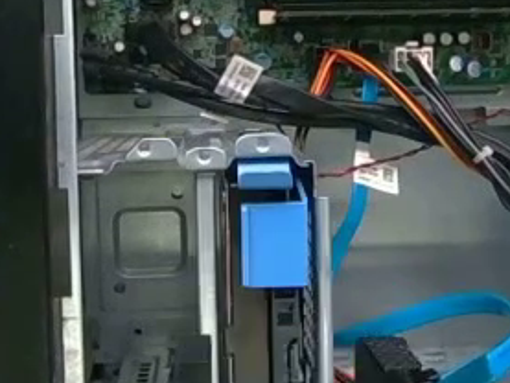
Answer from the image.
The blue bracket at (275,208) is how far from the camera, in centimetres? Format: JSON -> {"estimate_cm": 22.6}
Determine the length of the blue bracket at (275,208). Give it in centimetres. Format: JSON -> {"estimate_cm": 4.0}
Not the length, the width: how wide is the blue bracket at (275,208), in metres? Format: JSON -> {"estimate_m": 0.021}
